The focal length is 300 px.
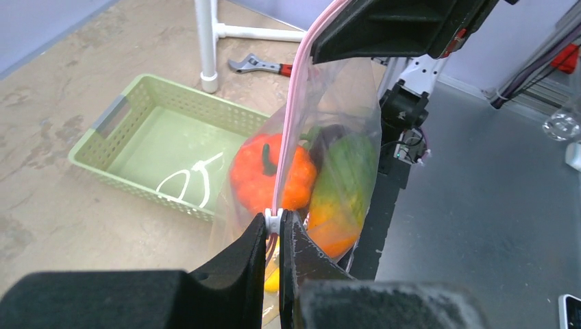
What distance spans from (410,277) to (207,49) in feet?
1.804

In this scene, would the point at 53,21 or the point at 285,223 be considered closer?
the point at 285,223

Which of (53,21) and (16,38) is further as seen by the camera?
(53,21)

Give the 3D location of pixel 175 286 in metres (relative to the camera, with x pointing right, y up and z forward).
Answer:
(-0.013, -0.013, 0.032)

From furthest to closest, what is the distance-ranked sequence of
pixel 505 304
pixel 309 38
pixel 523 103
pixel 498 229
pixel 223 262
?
1. pixel 523 103
2. pixel 498 229
3. pixel 505 304
4. pixel 309 38
5. pixel 223 262

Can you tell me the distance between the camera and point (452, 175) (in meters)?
0.630

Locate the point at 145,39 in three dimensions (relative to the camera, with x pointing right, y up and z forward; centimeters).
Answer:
(-36.0, 30.7, 70.2)

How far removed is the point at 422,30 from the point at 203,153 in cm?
47.1

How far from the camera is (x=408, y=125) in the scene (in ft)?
1.780

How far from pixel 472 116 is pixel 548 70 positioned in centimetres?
36.8

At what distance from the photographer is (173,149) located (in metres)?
0.566

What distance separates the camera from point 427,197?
1.946ft

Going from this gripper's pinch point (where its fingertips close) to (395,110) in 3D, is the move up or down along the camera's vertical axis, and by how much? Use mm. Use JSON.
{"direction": "up", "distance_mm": 127}

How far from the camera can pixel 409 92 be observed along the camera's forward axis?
1.711 feet

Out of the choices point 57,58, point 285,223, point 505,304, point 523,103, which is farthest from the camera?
point 523,103

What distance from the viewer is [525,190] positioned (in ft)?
2.104

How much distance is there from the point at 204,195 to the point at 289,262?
47.5 centimetres

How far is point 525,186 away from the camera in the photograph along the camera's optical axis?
64.7 cm

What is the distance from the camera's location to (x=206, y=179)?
1.791 ft

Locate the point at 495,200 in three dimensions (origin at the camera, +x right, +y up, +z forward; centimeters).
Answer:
(42.4, -7.0, 61.6)

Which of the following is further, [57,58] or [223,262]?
[57,58]

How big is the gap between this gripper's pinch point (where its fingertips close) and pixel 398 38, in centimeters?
13.2

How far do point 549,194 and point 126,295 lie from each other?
0.850 metres

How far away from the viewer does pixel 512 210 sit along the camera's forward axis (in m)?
0.609

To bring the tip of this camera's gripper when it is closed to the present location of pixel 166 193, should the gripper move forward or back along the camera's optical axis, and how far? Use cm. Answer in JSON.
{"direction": "forward", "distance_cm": 37.2}

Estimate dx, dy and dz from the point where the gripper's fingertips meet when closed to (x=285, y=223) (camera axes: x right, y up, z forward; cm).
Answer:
(0.4, 0.1, -2.4)

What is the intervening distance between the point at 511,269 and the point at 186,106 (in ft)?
2.276
